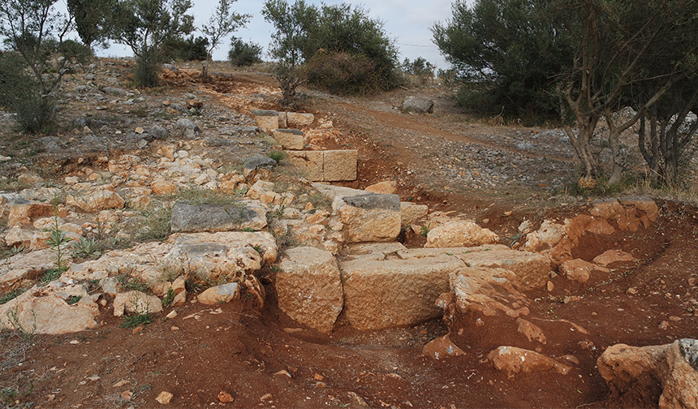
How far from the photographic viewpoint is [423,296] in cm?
385

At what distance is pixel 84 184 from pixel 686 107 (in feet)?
26.1

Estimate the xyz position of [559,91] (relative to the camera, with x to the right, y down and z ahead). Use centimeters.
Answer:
(298, -160, 582)

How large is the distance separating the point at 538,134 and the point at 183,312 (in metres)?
10.6

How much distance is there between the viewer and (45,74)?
394 inches

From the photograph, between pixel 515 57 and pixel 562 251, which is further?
pixel 515 57

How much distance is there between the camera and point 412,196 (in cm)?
732

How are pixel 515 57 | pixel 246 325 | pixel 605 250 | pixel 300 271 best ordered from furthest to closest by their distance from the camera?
pixel 515 57
pixel 605 250
pixel 300 271
pixel 246 325

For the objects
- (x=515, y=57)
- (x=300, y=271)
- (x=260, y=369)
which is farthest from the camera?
(x=515, y=57)

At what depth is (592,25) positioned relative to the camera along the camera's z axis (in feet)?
16.7

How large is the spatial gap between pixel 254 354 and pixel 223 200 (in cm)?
236

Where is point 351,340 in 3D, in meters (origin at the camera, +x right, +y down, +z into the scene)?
(0.02, 1.20, 3.61)

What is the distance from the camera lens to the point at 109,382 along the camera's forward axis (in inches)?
81.7

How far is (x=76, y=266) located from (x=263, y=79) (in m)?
11.1

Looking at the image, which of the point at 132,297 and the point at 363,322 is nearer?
the point at 132,297

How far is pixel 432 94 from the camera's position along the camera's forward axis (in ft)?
53.5

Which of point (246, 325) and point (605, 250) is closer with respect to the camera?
point (246, 325)

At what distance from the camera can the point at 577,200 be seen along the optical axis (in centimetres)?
506

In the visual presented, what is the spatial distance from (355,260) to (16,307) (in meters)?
2.67

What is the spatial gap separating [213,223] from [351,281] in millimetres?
1447

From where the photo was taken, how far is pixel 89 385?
6.72 feet

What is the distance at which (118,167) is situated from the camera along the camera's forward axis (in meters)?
5.68

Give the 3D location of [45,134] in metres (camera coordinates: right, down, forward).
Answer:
(-4.61, -1.07, 6.24)
